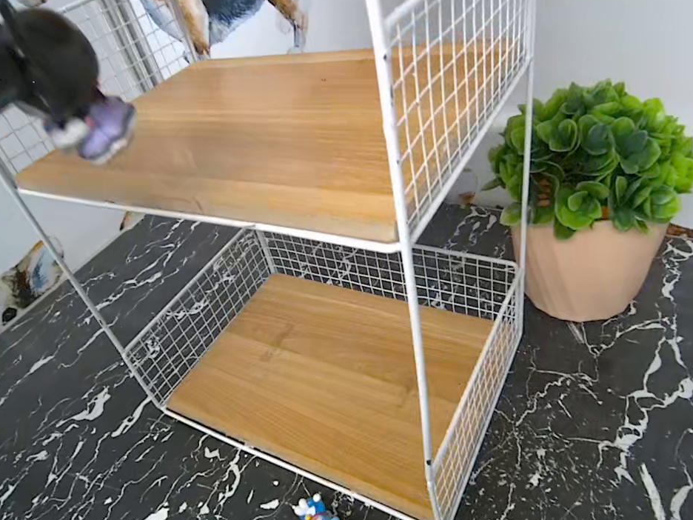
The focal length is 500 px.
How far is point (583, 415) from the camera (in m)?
0.40
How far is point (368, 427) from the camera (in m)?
0.42
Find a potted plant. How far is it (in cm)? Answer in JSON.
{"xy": [616, 167], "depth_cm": 34.9}
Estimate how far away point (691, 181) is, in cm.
36.0
